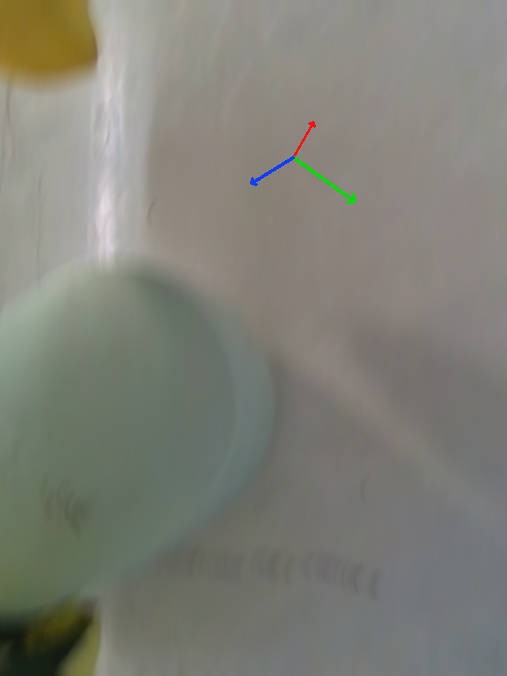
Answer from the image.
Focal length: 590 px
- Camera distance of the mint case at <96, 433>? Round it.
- The mint case at <96, 433> sits about 8 centimeters away.
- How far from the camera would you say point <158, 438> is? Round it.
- Approximately 8 centimeters.
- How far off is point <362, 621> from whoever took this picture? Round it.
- Somewhere near 9 centimeters.
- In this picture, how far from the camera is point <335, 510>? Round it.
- I'd estimate 9 centimeters.
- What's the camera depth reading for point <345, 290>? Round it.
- Somewhere near 10 centimeters.
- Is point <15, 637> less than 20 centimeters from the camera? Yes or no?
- yes
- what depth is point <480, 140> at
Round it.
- I'd estimate 9 centimeters.
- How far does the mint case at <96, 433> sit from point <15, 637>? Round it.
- About 4 centimeters apart.
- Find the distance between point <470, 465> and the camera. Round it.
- It's about 9 centimeters away.
